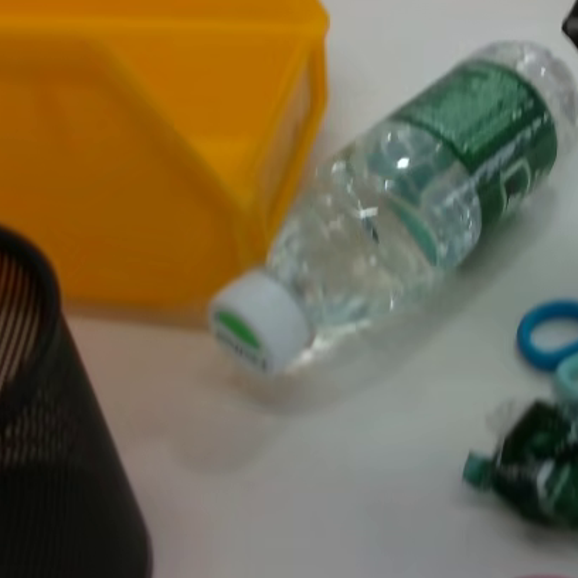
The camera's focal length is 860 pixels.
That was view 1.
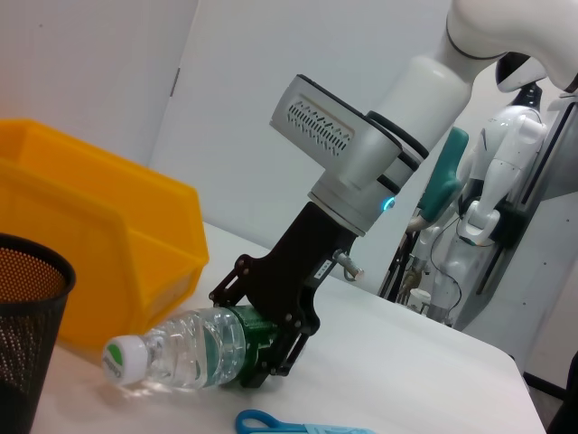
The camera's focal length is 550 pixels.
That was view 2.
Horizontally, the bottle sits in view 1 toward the right.
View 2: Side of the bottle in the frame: left.
